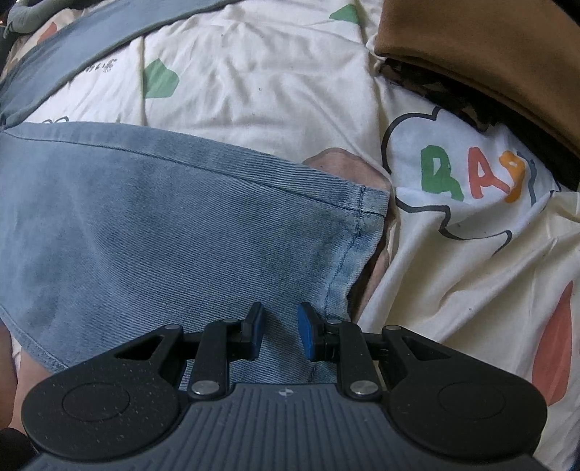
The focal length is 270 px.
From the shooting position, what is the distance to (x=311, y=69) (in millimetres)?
173

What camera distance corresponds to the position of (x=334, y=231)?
0.15m

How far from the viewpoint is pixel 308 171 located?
0.509 ft

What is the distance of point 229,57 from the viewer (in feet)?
0.63

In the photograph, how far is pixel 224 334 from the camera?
0.08 m

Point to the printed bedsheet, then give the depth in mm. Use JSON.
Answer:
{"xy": [254, 83], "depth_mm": 180}

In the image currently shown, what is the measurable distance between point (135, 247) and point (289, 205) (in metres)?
0.11

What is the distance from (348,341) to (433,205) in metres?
0.09

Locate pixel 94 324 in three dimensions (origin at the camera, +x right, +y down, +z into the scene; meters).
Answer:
(-0.150, 0.062, 0.165)

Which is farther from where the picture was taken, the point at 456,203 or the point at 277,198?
the point at 277,198

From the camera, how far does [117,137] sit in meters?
0.18

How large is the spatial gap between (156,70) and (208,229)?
19.2 centimetres

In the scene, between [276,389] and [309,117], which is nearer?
[276,389]

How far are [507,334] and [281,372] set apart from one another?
0.15 meters

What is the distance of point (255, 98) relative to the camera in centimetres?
17.6

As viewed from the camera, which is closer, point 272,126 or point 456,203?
point 456,203

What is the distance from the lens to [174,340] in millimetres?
77

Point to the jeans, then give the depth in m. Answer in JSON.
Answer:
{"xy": [162, 225], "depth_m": 0.165}

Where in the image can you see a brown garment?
(489, 47)

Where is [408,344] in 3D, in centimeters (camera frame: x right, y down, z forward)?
(4.1, 3.3, 7.9)
